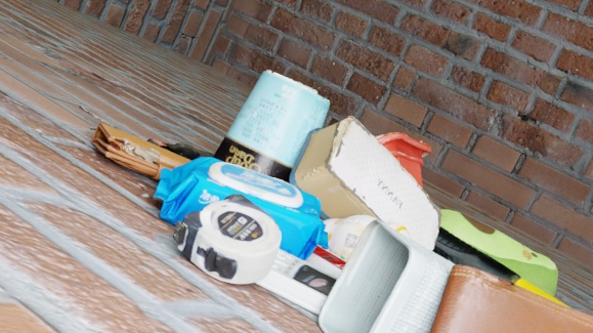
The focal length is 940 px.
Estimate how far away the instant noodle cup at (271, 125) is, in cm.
100.5
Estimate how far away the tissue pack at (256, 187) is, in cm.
81.6
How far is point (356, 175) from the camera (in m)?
0.944
